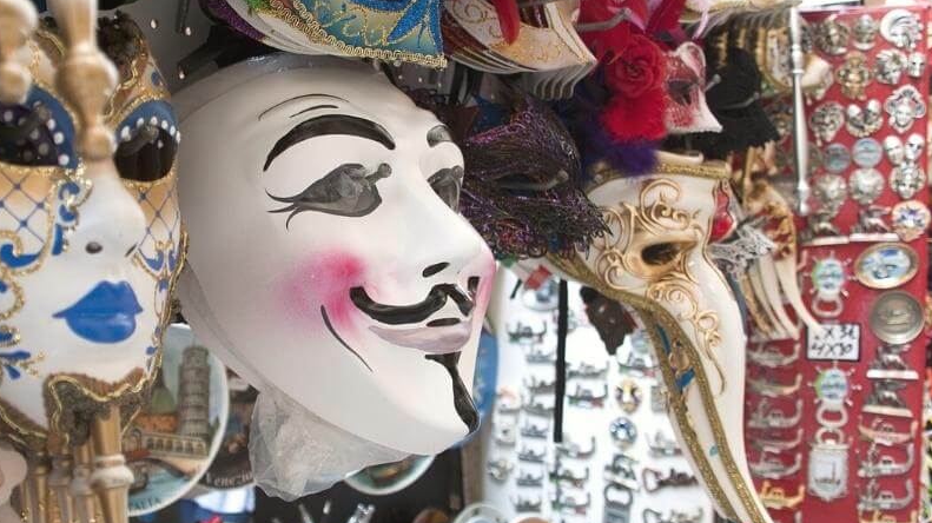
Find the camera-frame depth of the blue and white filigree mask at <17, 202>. 70 centimetres.
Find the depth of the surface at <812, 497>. 149 centimetres.
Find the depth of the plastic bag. 92 centimetres.
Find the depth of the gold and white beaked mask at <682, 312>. 114 centimetres.
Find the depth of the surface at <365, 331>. 83 centimetres.
